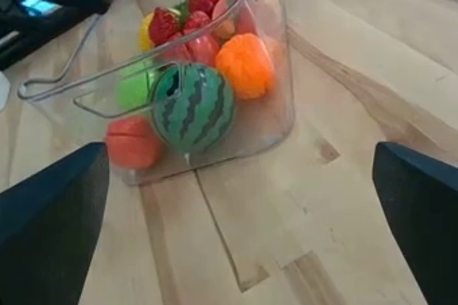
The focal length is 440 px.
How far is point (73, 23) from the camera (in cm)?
71.8
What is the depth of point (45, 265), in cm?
7.2
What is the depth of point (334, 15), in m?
0.38
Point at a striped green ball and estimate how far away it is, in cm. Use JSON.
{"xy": [194, 103], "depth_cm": 28.7}
